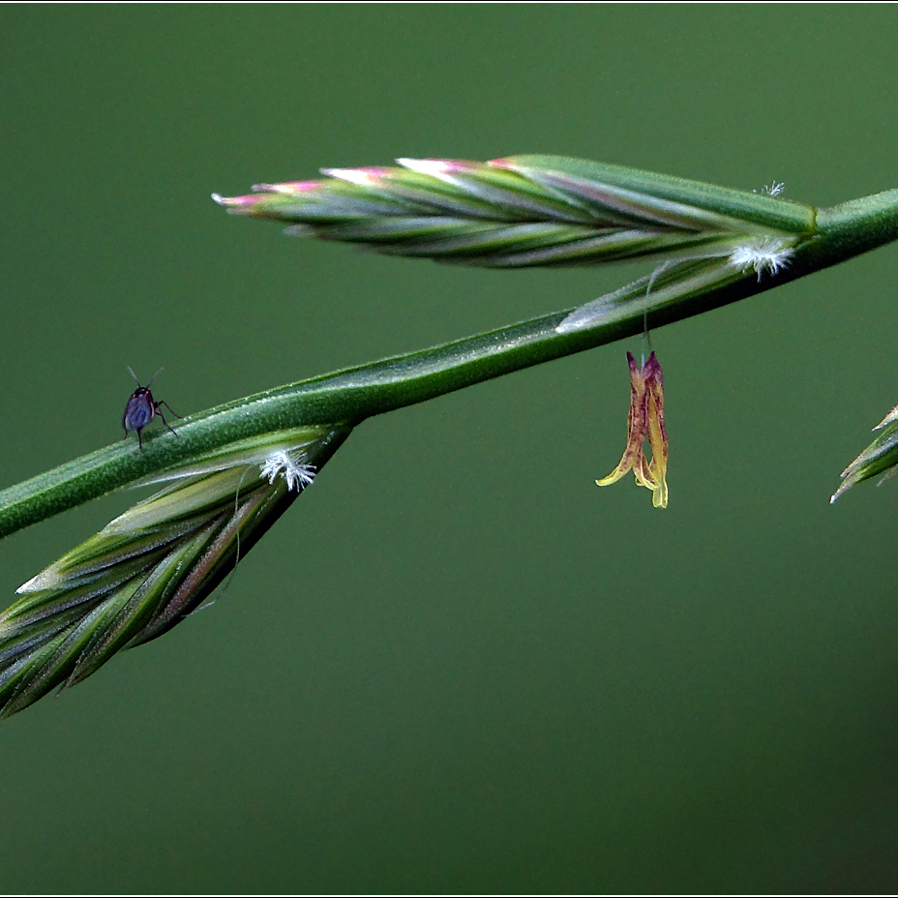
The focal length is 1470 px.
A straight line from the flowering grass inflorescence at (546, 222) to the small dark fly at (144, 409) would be 0.01 m long.
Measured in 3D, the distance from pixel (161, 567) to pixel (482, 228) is 0.01 m.
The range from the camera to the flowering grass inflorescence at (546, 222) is 0.03 m.
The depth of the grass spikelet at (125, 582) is 0.03 m.
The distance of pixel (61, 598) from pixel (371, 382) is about 0.01 m.
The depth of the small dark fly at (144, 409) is 0.04 m.
